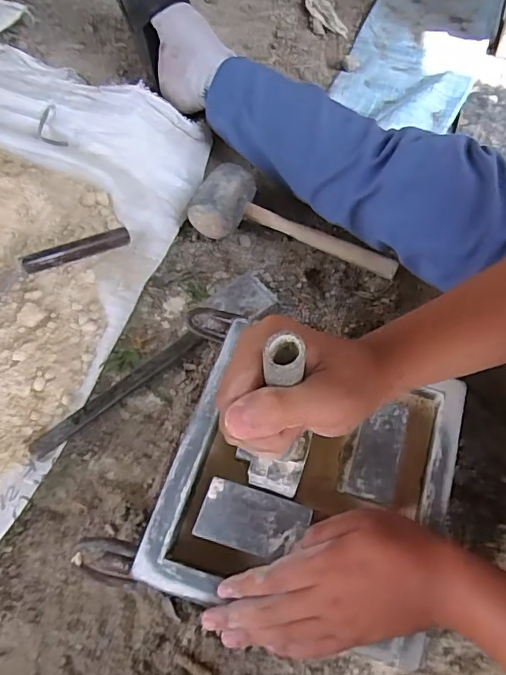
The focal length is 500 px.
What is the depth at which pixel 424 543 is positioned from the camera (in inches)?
14.80

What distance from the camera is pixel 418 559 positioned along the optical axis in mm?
369

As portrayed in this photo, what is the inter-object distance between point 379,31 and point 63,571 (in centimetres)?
95.7

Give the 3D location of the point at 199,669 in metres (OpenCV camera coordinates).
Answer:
(-0.047, 0.316, 0.520)

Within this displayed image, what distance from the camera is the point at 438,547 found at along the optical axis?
372mm

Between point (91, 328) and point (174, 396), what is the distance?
0.14m

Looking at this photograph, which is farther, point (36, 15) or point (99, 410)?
point (36, 15)

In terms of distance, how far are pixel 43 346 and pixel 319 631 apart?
1.423ft

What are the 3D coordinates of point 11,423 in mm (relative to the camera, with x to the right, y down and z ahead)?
(-261, 90, 605)

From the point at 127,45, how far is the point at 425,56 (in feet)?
1.70

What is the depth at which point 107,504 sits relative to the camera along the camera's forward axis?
57.7cm

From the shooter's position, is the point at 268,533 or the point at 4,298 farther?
the point at 4,298

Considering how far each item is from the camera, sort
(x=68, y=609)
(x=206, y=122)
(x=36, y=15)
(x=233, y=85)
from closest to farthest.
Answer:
(x=68, y=609) → (x=233, y=85) → (x=206, y=122) → (x=36, y=15)

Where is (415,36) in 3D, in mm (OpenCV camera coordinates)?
(296, -553, 842)

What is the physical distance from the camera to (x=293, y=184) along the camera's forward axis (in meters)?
0.69

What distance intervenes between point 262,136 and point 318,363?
1.630 feet

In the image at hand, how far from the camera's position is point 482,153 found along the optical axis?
0.48 m

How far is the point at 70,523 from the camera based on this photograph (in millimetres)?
574

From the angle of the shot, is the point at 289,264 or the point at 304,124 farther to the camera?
the point at 289,264

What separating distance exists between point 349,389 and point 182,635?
0.38 metres

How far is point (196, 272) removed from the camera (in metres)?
0.69

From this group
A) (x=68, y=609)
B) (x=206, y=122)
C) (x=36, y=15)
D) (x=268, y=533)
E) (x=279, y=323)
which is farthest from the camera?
(x=36, y=15)

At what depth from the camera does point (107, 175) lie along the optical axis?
753 millimetres
